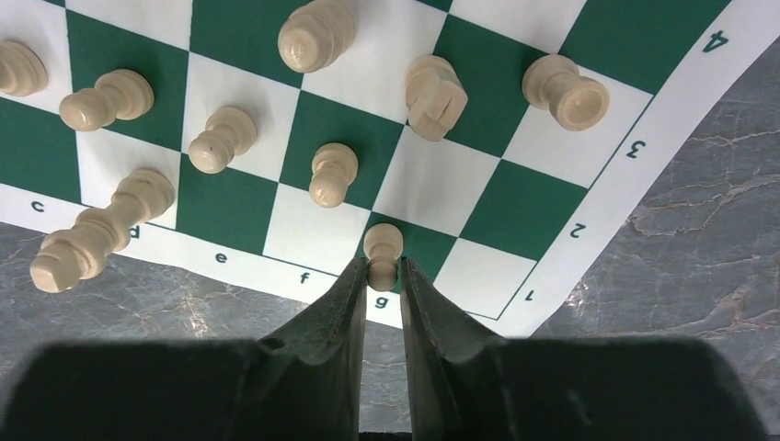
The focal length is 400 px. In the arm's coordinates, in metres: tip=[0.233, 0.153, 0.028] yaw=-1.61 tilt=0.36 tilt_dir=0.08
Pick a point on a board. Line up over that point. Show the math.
Board: pixel (508, 199)
Spot straight below the gripper: (382, 268)
Gap right in the image: about 0.047 m
Gap up in the image: about 0.021 m
Image right, in the arm's axes = (cos(yaw), sin(yaw)) = (cos(-1.61), sin(-1.61)) = (-0.039, -0.999)
Image up, in the arm's axes = (-sin(yaw), cos(yaw)) = (0.999, -0.039)
Move = gap right * image right + gap up * image up = 0.047 * (-0.039, -0.999) + 0.021 * (0.999, -0.039) = (0.019, -0.048) m
Target = tip + move = (0.233, 0.153) + (0.019, -0.048) = (0.252, 0.105) m
Length of the move = sqrt(0.019^2 + (-0.048)^2) = 0.052 m
Lined up before moving (within 0.02 m)? 0.052 >= 0.02, so no
